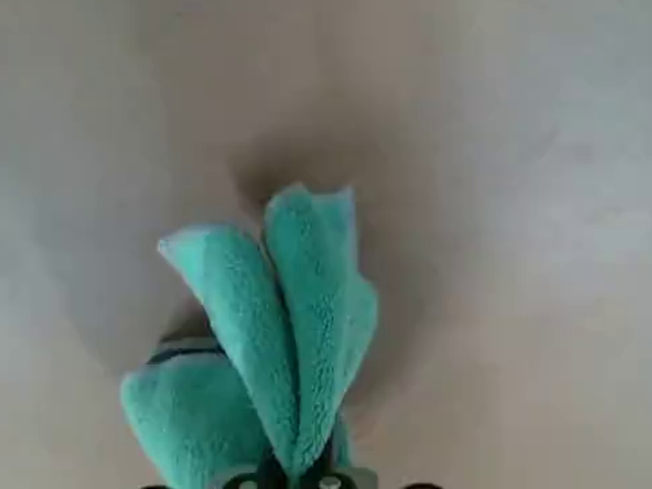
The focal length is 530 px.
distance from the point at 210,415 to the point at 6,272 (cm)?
Approx. 12.2 centimeters
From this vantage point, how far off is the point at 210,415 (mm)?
Approx. 174 millimeters
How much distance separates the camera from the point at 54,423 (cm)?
Approx. 25.9 centimeters
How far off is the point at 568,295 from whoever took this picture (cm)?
Approx. 25.0 centimeters
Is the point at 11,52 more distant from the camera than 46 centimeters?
Nope
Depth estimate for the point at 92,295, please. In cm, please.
Approx. 23.4 centimeters
